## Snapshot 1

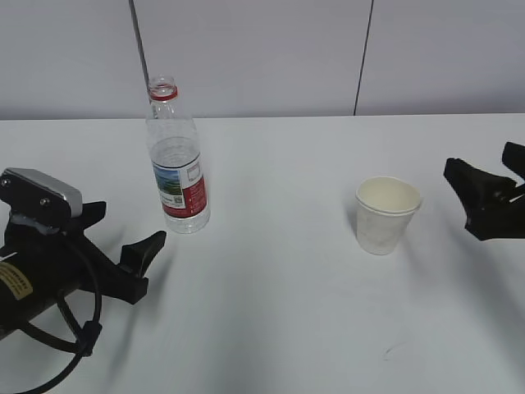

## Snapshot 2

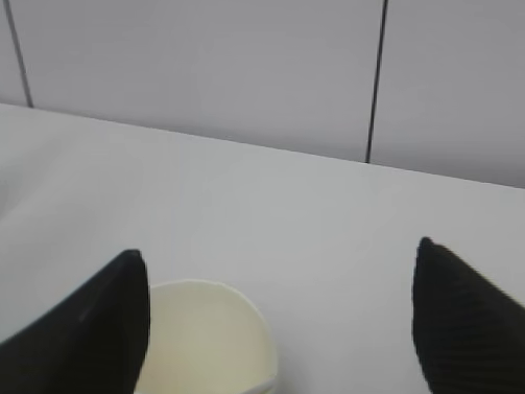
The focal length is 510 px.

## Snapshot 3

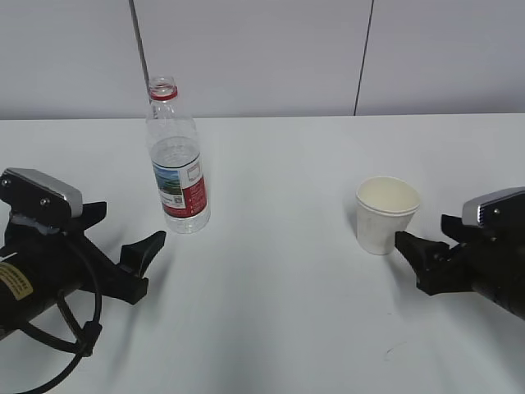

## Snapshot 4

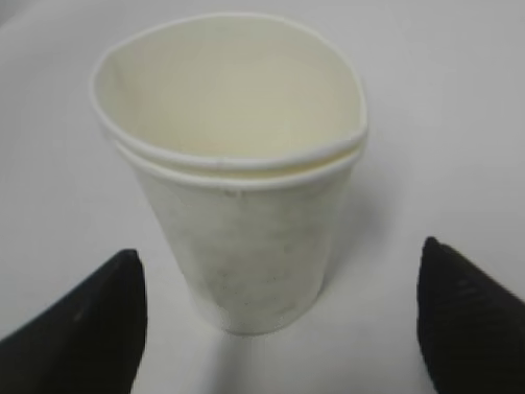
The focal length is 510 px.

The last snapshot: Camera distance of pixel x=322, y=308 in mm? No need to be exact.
191 mm.
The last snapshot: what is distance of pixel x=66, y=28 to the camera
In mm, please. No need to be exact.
Looks like 343 mm.
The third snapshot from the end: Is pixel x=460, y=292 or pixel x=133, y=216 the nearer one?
Pixel x=460, y=292, by the look of it.
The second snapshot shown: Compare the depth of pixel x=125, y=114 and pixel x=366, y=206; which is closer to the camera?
Should be pixel x=366, y=206.
